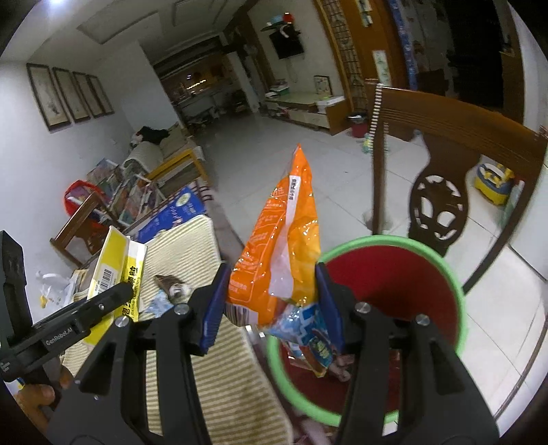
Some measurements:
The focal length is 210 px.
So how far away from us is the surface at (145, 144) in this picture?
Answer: 2556 millimetres.
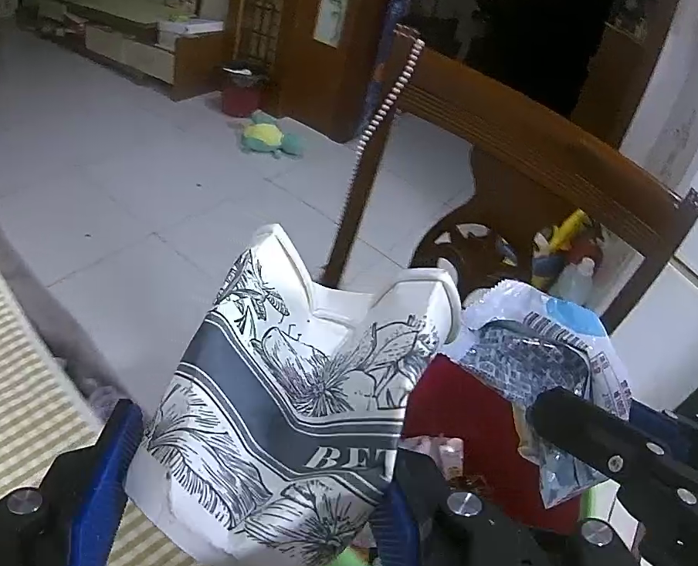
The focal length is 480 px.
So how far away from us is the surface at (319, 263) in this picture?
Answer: 1633 millimetres.
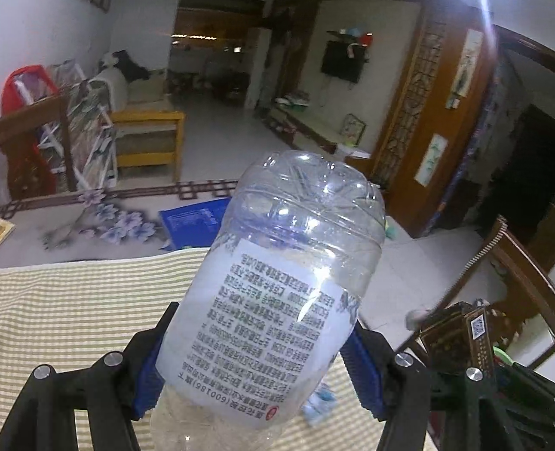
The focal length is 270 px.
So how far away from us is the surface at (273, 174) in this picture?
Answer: 102 millimetres.
